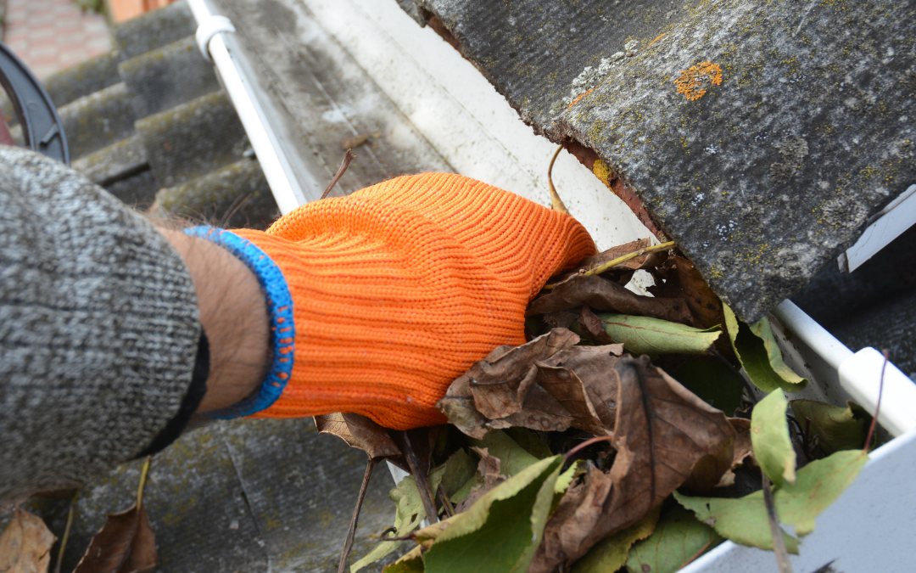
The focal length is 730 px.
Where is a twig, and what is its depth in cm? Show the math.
Position in the image: (613, 263)
Edges: (544, 288), (673, 241)
Size in pixels = sqrt((673 - 544)^2 + (288 - 241)^2) = 137 px
Real size: about 7.4 cm
Distance from the camera = focal length * real size / size in pixels = 730 * 7.4 / 137 = 39.4 cm
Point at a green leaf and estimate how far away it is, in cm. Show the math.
Position in the image: (786, 502)
Edges: (712, 525), (867, 459)
Size in pixels = sqrt((867 - 712)^2 + (525 - 459)^2) = 168 px
Real size: about 6.3 cm
Distance from the camera = focal length * real size / size in pixels = 730 * 6.3 / 168 = 27.4 cm
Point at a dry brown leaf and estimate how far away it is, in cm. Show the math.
Position in the image: (639, 461)
Edges: (541, 571), (695, 397)
Size in pixels = sqrt((695 - 541)^2 + (571 - 397)^2) = 232 px
Real size: about 9.3 cm
Distance from the camera = focal length * real size / size in pixels = 730 * 9.3 / 232 = 29.3 cm
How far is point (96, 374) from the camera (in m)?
0.246
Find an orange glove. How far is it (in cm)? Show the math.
Position in the image: (401, 291)
Edges: (237, 410), (569, 217)
Size in pixels = sqrt((569 - 237)^2 + (410 - 217)^2) = 384 px
Real size: about 18.7 cm
Distance from the camera = focal length * real size / size in pixels = 730 * 18.7 / 384 = 35.5 cm
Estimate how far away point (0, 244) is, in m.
0.226
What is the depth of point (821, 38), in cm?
34.3
